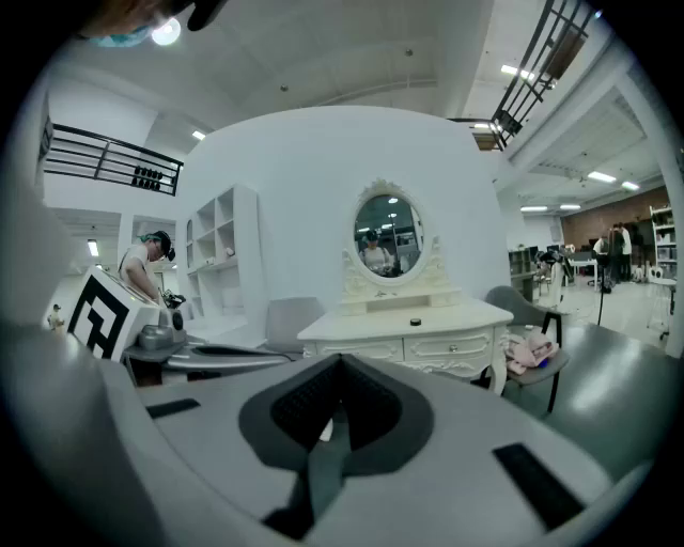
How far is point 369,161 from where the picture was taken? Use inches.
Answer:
39.5 inches
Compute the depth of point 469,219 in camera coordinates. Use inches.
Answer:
33.8 inches
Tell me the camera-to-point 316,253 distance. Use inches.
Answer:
45.9 inches
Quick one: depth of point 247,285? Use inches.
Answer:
44.6 inches
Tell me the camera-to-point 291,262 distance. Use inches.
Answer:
48.3 inches
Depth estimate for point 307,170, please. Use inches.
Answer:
45.0 inches
